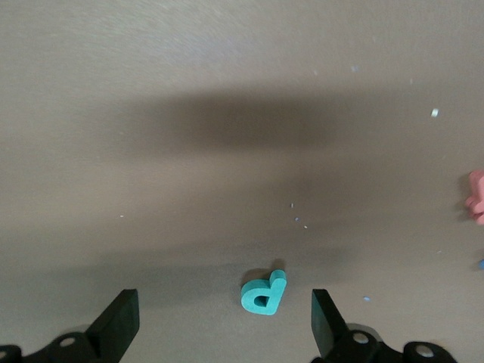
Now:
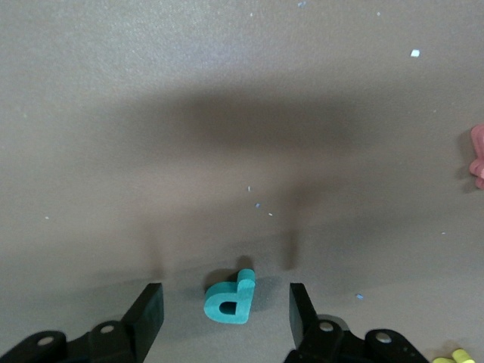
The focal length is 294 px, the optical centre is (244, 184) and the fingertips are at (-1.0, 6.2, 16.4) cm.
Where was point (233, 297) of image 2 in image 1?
[267, 292]
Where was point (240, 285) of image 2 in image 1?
[274, 283]
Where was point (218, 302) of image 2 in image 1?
[253, 295]
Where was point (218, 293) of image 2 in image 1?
[254, 288]
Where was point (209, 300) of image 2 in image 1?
[247, 294]
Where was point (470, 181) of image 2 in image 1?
[464, 213]
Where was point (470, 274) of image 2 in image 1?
[457, 286]
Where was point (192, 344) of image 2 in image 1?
[223, 330]
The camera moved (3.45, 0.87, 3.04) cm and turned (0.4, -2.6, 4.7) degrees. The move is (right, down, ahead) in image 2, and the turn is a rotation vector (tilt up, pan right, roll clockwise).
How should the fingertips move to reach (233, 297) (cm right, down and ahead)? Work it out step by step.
Same point in image 1: (267, 292)
Lens distortion: small
With the camera's turn undone = (267, 292) rotated by (-0.4, 2.6, -4.7) degrees = (289, 292)
Disparity in x = 289 − 233 = 56 px
Pixels from centre = 289 − 244 = 45 px
Depth = (focal length × move right − pixels from centre × move ahead) / disparity = (294 × 3.45 − 45 × 3.04) / 56 = (1014.3 − 136.8) / 56 = 877.5 / 56 = 15.7 cm
Right of the camera = (x − centre x) × depth / focal length = (233 − 244) × 15.7 / 294 = -0.6 cm
Down from the camera = (y − centre y) × depth / focal length = (297 − 184) × 15.7 / 294 = 6.0 cm
From the fingertips = (right, down, depth) − fingertips = (-0.6, 6.0, 15.7) − (-1.0, 6.2, 16.4) = (0.4, -0.2, -0.7) cm
Would the fingertips close on that exact spot? yes
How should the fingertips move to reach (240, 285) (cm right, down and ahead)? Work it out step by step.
Same point in image 1: (274, 283)
Lens distortion: small
With the camera's turn undone = (274, 283) rotated by (-0.4, 2.6, -4.7) degrees = (296, 283)
Disparity in x = 296 − 240 = 56 px
Pixels from centre = 296 − 244 = 52 px
Depth = (focal length × move right − pixels from centre × move ahead) / disparity = (294 × 3.45 − 52 × 3.04) / 56 = (1014.3 − 158.08) / 56 = 856.22 / 56 = 15.3 cm
Right of the camera = (x − centre x) × depth / focal length = (240 − 244) × 15.3 / 294 = -0.2 cm
Down from the camera = (y − centre y) × depth / focal length = (285 − 184) × 15.3 / 294 = 5.3 cm
From the fingertips = (right, down, depth) − fingertips = (-0.2, 5.3, 15.3) − (-1.0, 6.2, 16.4) = (0.8, -0.9, -1.1) cm
Would the fingertips close on that exact spot? maybe
